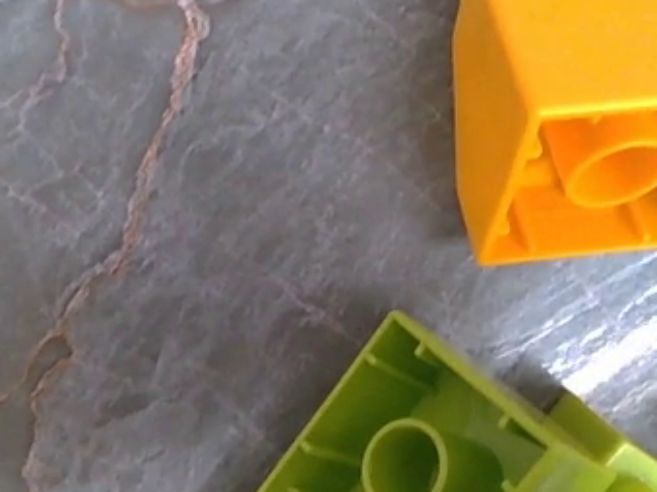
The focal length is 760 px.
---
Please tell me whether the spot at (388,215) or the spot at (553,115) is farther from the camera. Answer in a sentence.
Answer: Between the spot at (553,115) and the spot at (388,215), the one that lies farther from the camera is the spot at (388,215).
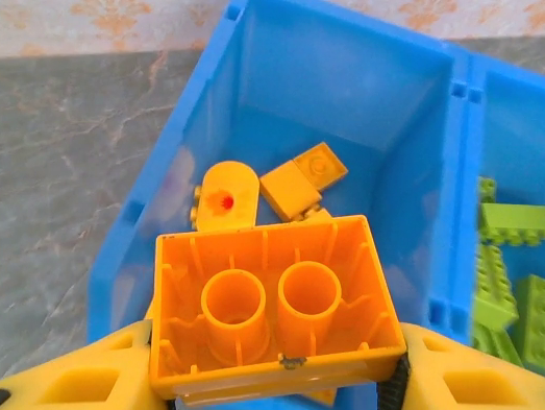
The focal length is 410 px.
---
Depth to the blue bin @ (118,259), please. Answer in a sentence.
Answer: The range from the camera to the blue bin @ (118,259) is 0.172 m.
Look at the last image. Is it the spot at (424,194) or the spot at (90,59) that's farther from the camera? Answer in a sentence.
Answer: Between the spot at (424,194) and the spot at (90,59), the one lying at greater depth is the spot at (90,59).
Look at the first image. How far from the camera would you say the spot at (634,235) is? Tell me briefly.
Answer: The depth at the spot at (634,235) is 0.111 m.
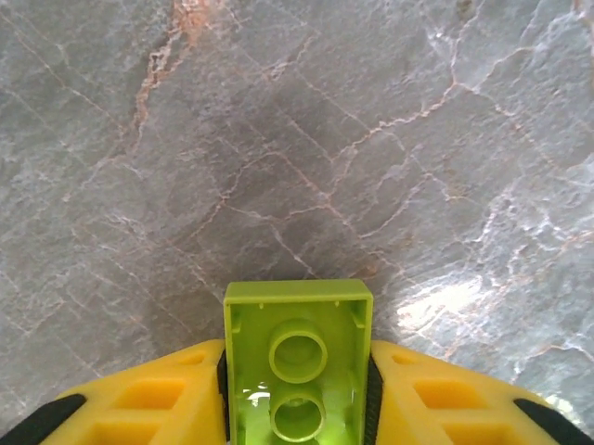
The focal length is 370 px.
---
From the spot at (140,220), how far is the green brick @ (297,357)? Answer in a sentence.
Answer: A straight line from the spot at (140,220) to the green brick @ (297,357) would be 0.049 m long.
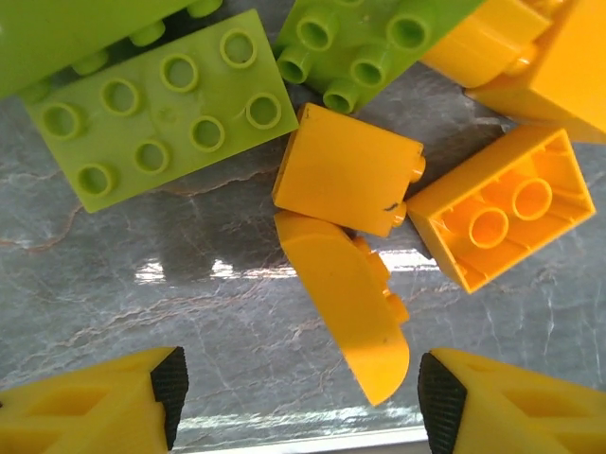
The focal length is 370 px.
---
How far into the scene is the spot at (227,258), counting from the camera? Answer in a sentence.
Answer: The distance from the camera to the spot at (227,258) is 0.131 m.
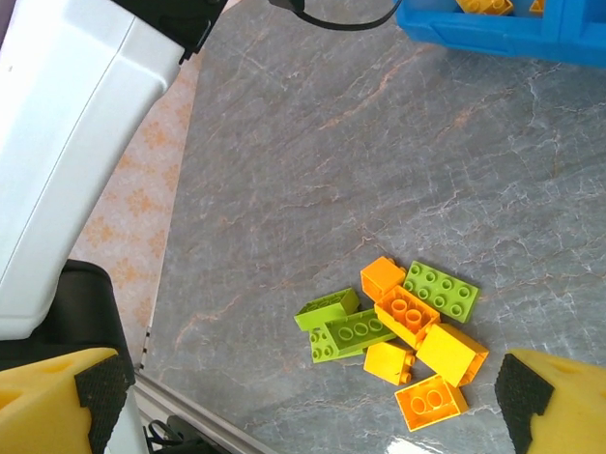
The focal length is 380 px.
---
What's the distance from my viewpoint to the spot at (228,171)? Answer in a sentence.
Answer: The spot at (228,171) lies at roughly 0.612 m from the camera.
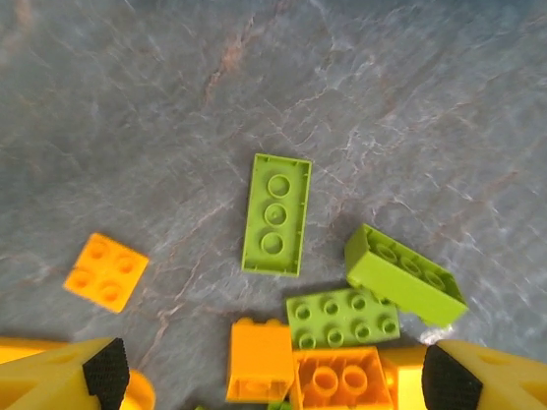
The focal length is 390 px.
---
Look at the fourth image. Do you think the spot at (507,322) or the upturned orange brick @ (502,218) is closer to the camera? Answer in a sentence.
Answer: Comparing the spot at (507,322) with the upturned orange brick @ (502,218), the nearer to the camera is the upturned orange brick @ (502,218).
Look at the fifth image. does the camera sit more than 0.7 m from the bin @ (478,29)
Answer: No.
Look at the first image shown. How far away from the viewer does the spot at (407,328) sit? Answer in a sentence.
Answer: The spot at (407,328) appears at a camera distance of 0.106 m.
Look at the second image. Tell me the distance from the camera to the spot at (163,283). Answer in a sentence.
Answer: In camera coordinates, the spot at (163,283) has a depth of 0.086 m.
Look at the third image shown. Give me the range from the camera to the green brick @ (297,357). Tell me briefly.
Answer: The green brick @ (297,357) sits 0.086 m from the camera.
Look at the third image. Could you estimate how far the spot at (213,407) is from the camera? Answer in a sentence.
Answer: Measured from the camera, the spot at (213,407) is 0.073 m away.
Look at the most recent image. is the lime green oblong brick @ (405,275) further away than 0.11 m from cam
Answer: Yes.
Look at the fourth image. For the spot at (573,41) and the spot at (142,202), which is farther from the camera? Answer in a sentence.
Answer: Of the spot at (573,41) and the spot at (142,202), the one sitting further away is the spot at (142,202).
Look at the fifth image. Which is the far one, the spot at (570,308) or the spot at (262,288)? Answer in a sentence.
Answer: Comparing the spot at (262,288) and the spot at (570,308), the more distant object is the spot at (262,288).
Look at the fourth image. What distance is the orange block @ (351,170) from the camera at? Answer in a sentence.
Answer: The range from the camera to the orange block @ (351,170) is 0.111 m.
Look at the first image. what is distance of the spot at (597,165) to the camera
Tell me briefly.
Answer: The spot at (597,165) is at a depth of 0.102 m.
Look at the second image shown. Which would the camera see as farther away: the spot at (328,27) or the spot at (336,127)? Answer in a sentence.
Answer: As for the spot at (328,27) and the spot at (336,127), the farther away is the spot at (336,127).
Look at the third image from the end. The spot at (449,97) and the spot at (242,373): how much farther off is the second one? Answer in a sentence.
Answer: From the viewpoint, the spot at (242,373) is farther than the spot at (449,97) by approximately 0.022 m.
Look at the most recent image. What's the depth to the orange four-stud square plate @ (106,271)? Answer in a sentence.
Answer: The camera is separated from the orange four-stud square plate @ (106,271) by 0.197 m.
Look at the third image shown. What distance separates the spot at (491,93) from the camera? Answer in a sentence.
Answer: Measured from the camera, the spot at (491,93) is 0.085 m away.
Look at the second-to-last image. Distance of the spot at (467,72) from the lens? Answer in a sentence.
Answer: From the look of it, the spot at (467,72) is 0.360 m from the camera.
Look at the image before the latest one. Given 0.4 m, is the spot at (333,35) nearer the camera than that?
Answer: No.
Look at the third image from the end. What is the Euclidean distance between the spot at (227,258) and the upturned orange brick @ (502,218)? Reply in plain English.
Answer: Straight-line distance, the spot at (227,258) to the upturned orange brick @ (502,218): 0.091 m.
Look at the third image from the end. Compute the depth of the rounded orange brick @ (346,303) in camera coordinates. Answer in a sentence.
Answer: Looking through the camera, the rounded orange brick @ (346,303) is about 0.106 m away.
